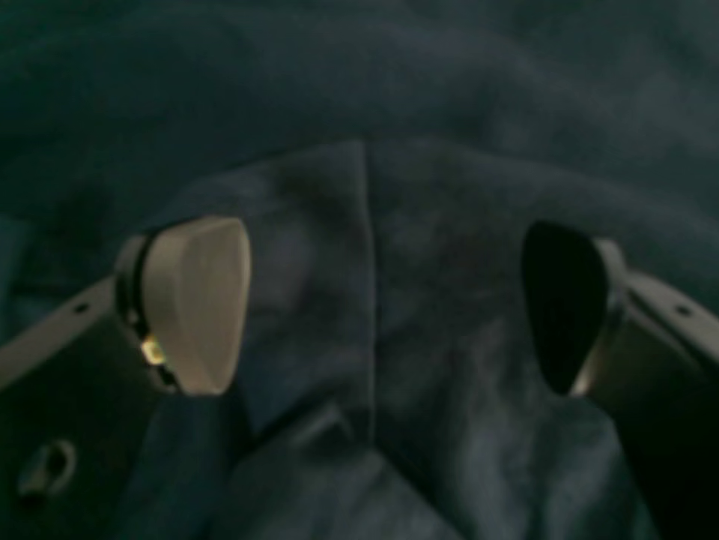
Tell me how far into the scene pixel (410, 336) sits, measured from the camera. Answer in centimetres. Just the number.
17.4
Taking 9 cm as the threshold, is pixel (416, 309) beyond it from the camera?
Yes.
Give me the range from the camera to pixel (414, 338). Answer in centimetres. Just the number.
17.4
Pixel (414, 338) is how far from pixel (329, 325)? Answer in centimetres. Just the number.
3.7
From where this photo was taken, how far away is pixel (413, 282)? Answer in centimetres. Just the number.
17.4
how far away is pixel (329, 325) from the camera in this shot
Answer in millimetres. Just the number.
177
